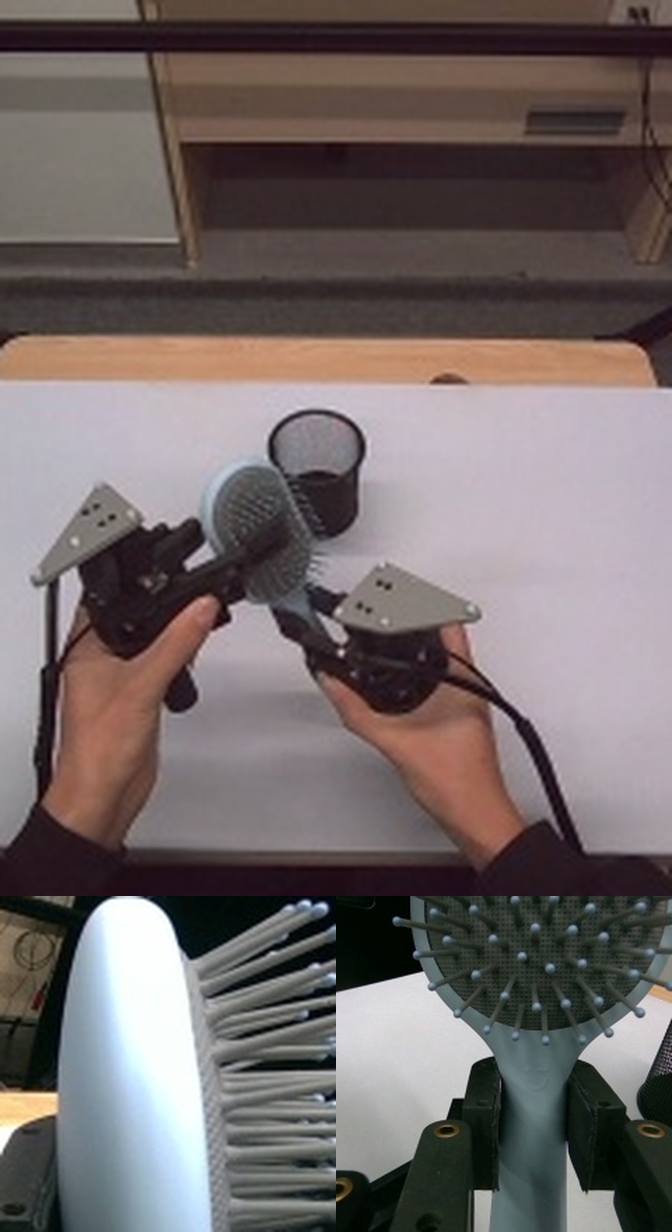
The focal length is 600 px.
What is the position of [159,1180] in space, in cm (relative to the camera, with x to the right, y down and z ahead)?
(-0.1, 1.3, 6.7)

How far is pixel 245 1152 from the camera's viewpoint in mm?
87

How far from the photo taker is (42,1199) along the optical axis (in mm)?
81

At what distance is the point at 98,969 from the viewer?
0.079 metres

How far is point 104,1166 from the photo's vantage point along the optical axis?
0.069m

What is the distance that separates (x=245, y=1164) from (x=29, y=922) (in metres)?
1.671

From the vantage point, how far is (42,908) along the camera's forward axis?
132.2 cm

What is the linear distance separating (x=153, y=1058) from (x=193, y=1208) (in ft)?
0.058

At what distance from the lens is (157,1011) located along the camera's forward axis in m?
0.074

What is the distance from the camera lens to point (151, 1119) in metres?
0.068

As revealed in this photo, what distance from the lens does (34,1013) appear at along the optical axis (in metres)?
1.831

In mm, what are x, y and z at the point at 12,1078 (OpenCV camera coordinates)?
(-507, 46, 1929)

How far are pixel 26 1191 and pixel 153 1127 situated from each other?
0.081 ft

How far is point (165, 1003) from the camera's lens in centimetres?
7.6

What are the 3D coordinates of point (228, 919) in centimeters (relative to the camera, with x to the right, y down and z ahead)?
(13.9, -33.6, 148.0)
